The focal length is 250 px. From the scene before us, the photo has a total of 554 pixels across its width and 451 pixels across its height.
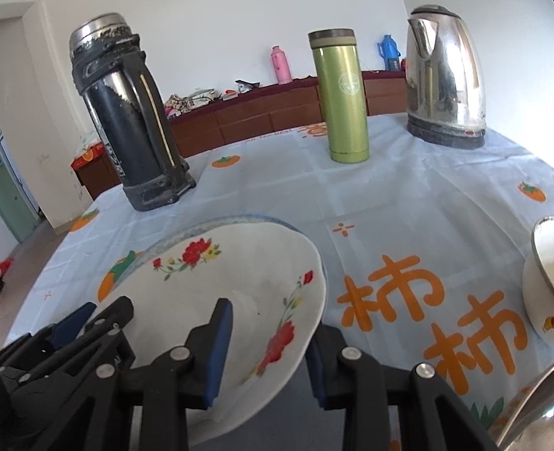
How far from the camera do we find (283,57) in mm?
1795

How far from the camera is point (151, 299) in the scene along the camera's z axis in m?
0.172

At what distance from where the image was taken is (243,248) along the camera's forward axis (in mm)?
181

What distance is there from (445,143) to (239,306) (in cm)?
39.1

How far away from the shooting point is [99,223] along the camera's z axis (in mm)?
389

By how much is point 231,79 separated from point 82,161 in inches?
63.65

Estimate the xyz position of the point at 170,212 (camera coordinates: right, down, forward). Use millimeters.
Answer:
(-150, -20, 333)

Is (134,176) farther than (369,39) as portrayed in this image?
No

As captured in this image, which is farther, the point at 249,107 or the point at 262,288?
the point at 249,107

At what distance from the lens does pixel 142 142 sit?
12.11 inches

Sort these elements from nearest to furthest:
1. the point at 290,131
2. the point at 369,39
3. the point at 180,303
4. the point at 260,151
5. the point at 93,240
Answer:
the point at 180,303, the point at 93,240, the point at 260,151, the point at 290,131, the point at 369,39

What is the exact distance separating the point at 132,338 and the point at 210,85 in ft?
7.719

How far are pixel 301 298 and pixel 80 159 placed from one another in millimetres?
2628

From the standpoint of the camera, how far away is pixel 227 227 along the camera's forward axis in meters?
0.194

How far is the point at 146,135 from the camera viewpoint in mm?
307

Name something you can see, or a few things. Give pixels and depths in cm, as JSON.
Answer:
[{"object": "flowered plate", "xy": [238, 291], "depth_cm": 16.9}, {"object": "blue-rimmed plate", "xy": [230, 221], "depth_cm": 19.9}]

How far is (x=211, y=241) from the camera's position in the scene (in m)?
0.194

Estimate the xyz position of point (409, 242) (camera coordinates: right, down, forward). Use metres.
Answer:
(0.111, 0.013, 0.190)
